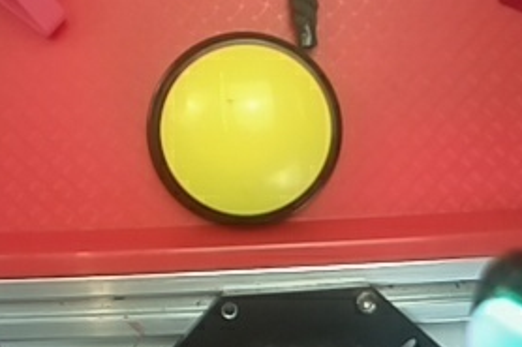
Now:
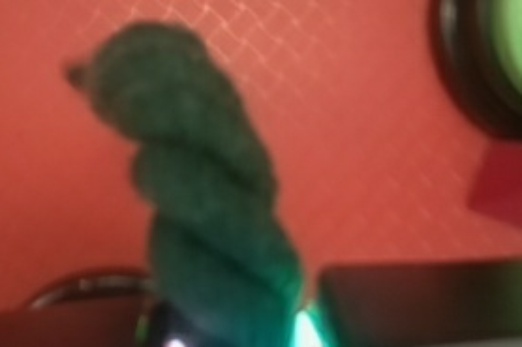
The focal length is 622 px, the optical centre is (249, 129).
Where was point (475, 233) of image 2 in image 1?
[506, 21]
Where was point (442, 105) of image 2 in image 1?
out of view
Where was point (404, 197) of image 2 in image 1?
out of view
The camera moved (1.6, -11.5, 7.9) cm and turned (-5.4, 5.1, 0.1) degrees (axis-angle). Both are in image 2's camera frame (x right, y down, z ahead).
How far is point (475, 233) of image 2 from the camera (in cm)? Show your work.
Same point in image 1: (506, 21)
Lens distortion: small
Without the rotation = (506, 21) rotated by (5.4, -5.1, -0.1) degrees = (448, -36)
Shift in y = -36 - 233 = -269 px
Pixels from centre = -36 - 129 = -165 px
Depth = (focal length * move down - pixels from centre * move ahead) / shift = (622 * (-11.5) - (-165) * 7.9) / (-269) = (-7153 - (-1303.5)) / (-269) = -5849.5 / (-269) = 21.7 cm
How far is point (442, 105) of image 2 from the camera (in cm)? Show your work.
Same point in image 1: out of view, so can't triangulate
Estimated depth: about 21.2 cm
